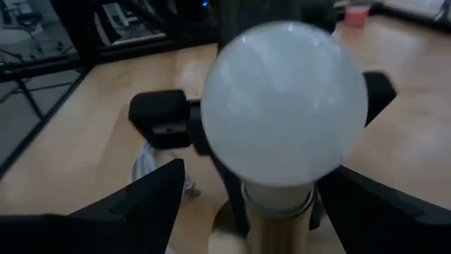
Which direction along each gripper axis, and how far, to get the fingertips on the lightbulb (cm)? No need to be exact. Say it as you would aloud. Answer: Right: one centimetre, up: four centimetres, back: three centimetres.
